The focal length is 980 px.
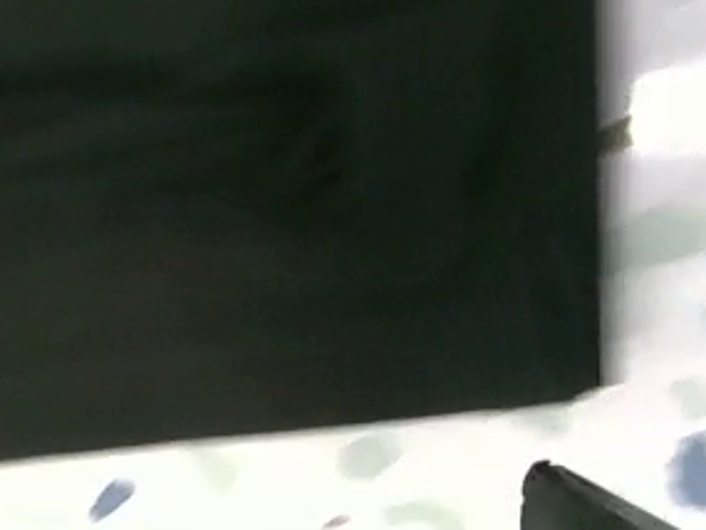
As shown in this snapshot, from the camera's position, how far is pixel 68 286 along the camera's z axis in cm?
19.4

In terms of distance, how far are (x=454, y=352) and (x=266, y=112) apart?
0.059m

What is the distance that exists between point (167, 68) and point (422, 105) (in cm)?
4.4

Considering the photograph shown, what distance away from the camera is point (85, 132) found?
0.585 ft

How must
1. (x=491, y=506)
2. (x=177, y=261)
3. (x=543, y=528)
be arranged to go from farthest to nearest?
(x=491, y=506) → (x=177, y=261) → (x=543, y=528)

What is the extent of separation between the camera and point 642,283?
0.184 metres

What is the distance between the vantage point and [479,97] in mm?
169

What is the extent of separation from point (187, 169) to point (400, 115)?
4.0 cm

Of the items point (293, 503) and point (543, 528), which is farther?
point (293, 503)

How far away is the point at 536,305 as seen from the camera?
7.32 inches

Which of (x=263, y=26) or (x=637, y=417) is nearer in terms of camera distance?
(x=263, y=26)

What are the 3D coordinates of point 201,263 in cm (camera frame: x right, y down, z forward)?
(-3.0, 0.0, 18.9)

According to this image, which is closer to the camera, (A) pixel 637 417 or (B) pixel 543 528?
(B) pixel 543 528

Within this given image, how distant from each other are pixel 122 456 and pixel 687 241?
0.125 m

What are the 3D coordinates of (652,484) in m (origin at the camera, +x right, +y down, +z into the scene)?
(0.062, 0.046, 0.205)

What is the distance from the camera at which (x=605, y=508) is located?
122 millimetres

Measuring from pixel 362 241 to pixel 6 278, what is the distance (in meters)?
0.074

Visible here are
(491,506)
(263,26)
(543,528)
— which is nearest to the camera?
(543,528)

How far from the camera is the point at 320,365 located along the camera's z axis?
0.197 m

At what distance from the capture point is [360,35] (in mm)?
167

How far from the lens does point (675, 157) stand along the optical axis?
0.173m

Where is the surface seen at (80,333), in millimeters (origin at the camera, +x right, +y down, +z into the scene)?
(-57, 14, 199)

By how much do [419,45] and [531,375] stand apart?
68 millimetres
